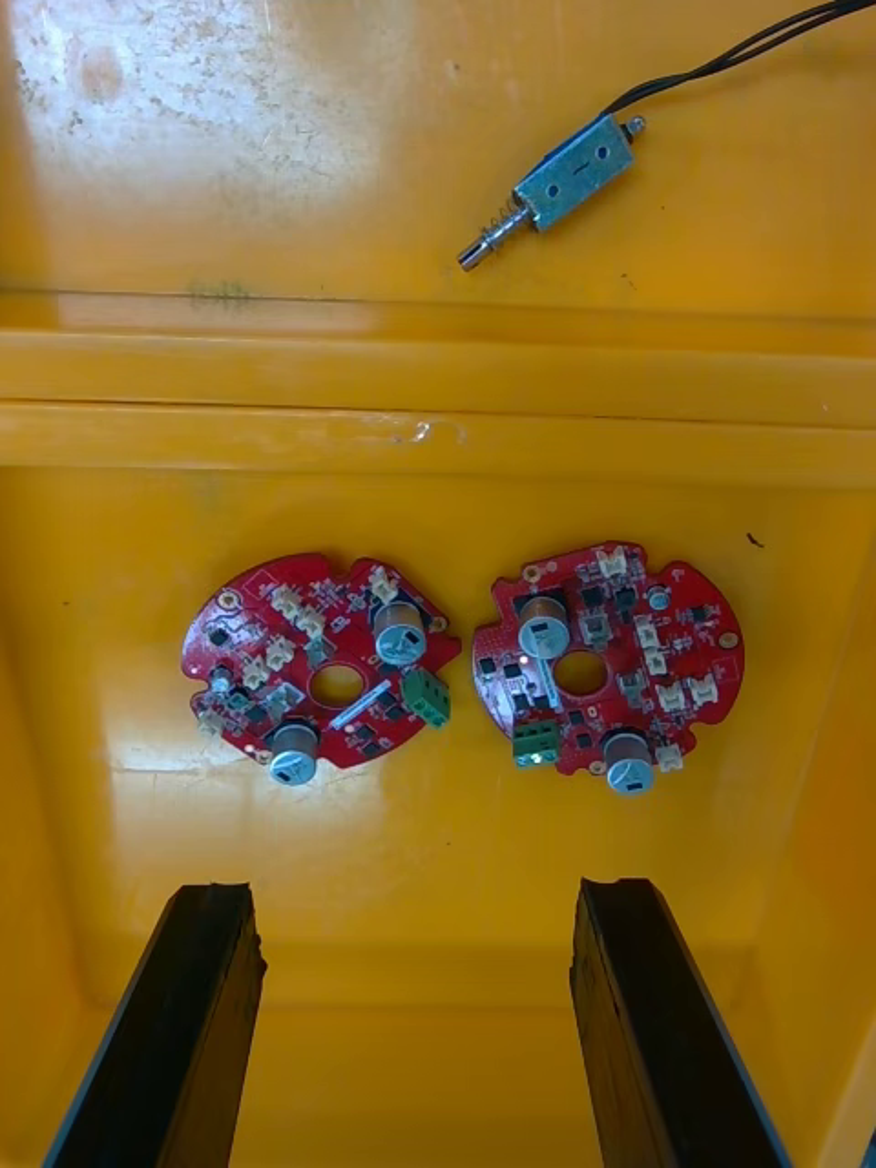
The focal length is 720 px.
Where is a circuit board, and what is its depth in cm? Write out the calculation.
Pixel: (312, 665)
Opposite edges: (192, 704), (446, 619)
Size in the image = √((446 - 192)² + (704 - 619)²) = 268 px
Real size ≈ 9.6 cm
Depth = focal length × real size / size in the image = 720 × 9.6 / 268 = 25.8 cm
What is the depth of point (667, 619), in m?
0.240
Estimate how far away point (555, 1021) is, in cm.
33.2
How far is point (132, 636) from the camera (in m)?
0.254
